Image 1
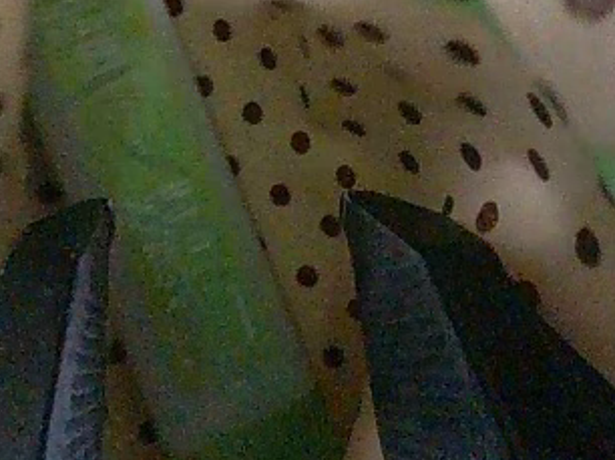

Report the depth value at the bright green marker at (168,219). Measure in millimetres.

111 mm

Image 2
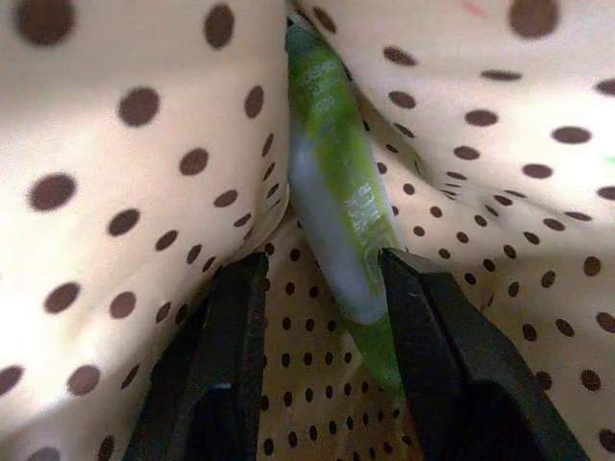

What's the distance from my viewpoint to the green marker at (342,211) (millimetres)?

104 mm

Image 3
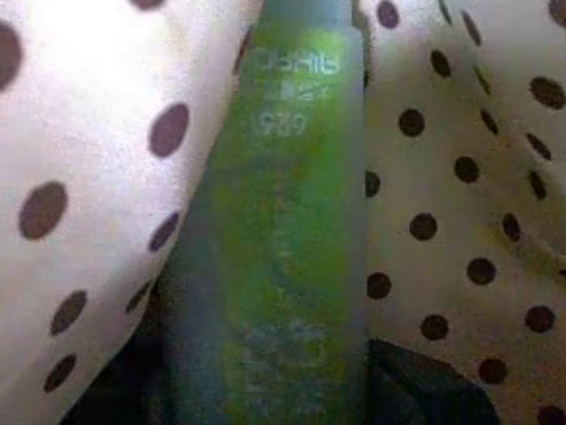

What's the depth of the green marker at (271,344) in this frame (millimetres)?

86 mm

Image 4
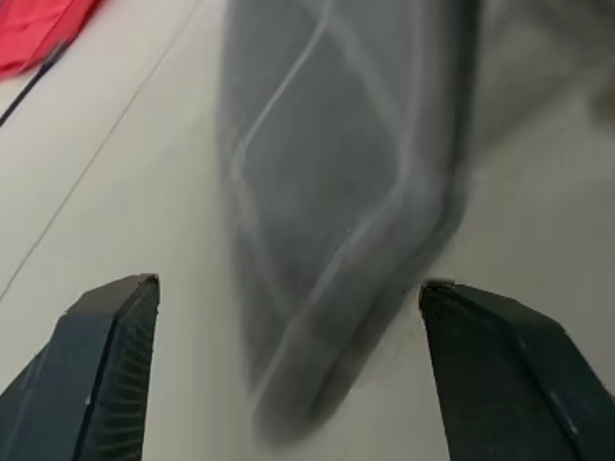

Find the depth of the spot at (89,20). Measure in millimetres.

552 mm

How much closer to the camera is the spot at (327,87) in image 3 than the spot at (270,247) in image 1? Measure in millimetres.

26 mm

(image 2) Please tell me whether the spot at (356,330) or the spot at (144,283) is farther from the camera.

The spot at (356,330)

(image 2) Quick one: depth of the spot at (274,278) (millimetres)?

118 mm

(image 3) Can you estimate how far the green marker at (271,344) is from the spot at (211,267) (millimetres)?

11 mm

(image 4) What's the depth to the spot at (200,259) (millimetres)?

199 mm

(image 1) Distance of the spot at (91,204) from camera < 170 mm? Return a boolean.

True

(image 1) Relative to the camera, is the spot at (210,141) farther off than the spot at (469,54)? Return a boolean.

True

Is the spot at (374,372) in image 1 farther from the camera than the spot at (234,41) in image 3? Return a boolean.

True

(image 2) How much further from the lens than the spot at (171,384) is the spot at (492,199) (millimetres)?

33 mm

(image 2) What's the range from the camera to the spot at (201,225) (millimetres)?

68 mm

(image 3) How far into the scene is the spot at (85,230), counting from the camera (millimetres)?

62 mm

